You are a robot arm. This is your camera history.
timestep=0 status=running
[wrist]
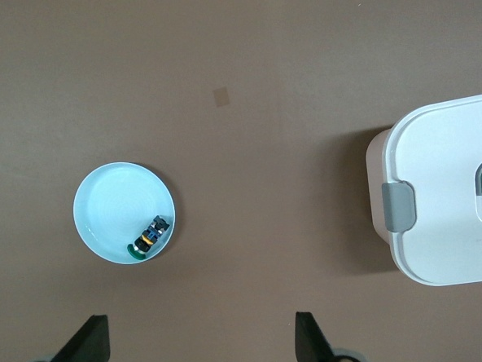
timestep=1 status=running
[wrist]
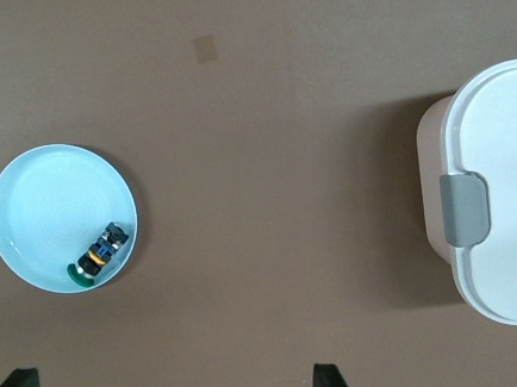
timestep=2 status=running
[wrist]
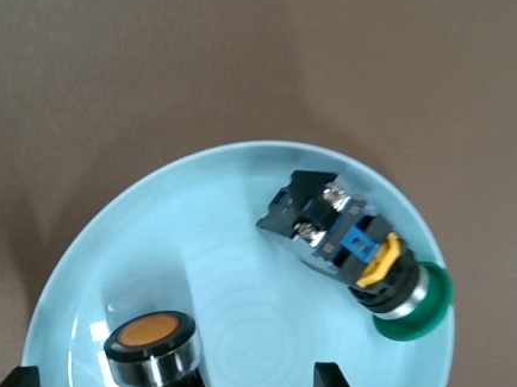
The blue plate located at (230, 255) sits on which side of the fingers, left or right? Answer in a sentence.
From the hand's current position, the blue plate located at (230, 255) is to the right.
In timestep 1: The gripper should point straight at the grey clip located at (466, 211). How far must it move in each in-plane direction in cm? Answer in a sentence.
The sideways and vertical offset from the gripper's axis to the grey clip located at (466, 211) is 23.5 cm to the right and 3.1 cm up.
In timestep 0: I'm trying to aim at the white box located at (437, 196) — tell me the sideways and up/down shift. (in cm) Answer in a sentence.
Along its own axes, the gripper should go toward the white box located at (437, 196) by 28.1 cm to the right and 4.4 cm up.
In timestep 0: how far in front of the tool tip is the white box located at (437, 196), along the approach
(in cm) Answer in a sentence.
Ignoring sideways offset, the white box located at (437, 196) is ahead of the fingertips along the gripper's pointing direction by 23.9 cm.
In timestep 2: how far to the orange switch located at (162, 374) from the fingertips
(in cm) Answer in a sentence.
The gap between the jaw tips and the orange switch located at (162, 374) is about 0.8 cm.
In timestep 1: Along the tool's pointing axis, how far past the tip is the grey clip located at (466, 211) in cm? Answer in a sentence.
The grey clip located at (466, 211) lies ahead of the gripper tips, along the gripper axis, by 24.1 cm.
